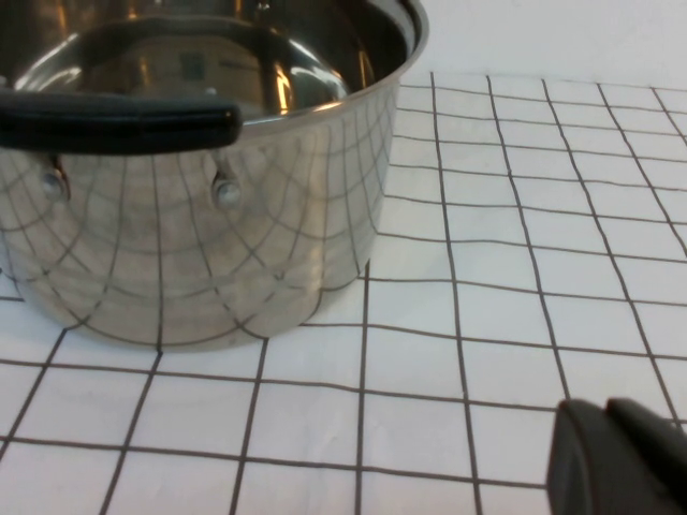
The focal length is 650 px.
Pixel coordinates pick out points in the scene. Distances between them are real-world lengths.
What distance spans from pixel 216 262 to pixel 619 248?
0.25 m

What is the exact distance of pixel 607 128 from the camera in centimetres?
49.6

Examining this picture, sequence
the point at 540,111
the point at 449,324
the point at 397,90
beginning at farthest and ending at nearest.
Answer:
the point at 540,111 → the point at 449,324 → the point at 397,90

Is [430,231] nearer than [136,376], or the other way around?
[136,376]

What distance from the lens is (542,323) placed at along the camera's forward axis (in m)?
0.34

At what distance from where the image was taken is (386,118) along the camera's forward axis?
280mm

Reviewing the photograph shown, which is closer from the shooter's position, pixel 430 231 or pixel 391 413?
pixel 391 413

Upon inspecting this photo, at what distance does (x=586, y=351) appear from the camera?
324mm

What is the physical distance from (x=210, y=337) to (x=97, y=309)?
0.05 m

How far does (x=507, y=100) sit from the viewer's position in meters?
0.52

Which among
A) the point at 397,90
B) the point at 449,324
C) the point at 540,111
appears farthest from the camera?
the point at 540,111

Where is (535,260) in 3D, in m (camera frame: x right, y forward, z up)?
(0.111, 0.374, 0.007)

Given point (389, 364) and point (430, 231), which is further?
point (430, 231)

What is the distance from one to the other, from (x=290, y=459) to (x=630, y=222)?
0.875ft

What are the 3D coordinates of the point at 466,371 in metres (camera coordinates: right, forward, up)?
(0.059, 0.309, -0.048)

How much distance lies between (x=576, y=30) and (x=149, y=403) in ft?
1.46

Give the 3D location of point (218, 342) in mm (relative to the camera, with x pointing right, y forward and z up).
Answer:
(-57, 303, -33)

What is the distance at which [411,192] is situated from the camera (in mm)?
417

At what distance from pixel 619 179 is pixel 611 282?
4.42 inches

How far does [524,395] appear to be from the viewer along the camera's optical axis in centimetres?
30.1

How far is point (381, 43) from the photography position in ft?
1.13

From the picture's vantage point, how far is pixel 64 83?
39.3 centimetres

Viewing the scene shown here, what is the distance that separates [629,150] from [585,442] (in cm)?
42.9
